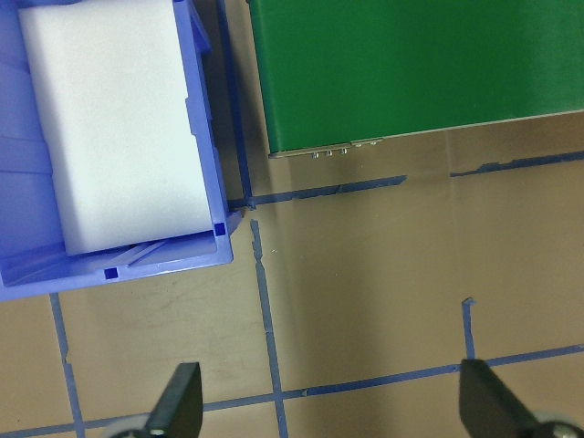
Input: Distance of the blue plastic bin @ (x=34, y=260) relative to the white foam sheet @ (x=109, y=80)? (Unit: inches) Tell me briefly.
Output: roughly 8 inches
